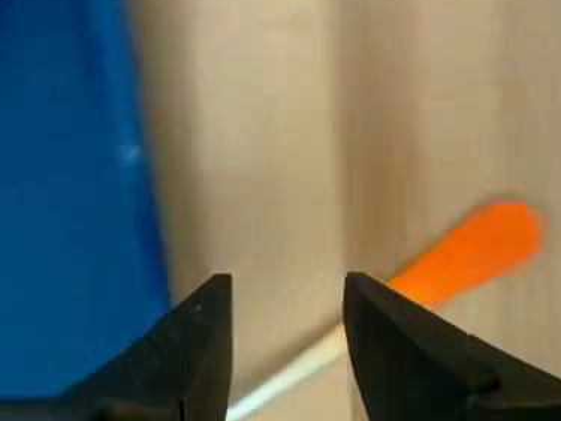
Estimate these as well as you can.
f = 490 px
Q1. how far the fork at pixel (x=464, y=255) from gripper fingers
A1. 7.2 cm.

